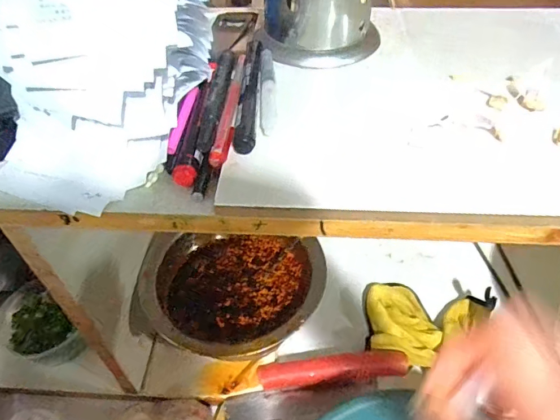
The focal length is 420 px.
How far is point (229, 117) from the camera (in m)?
0.315
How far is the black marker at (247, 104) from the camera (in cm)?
33.7
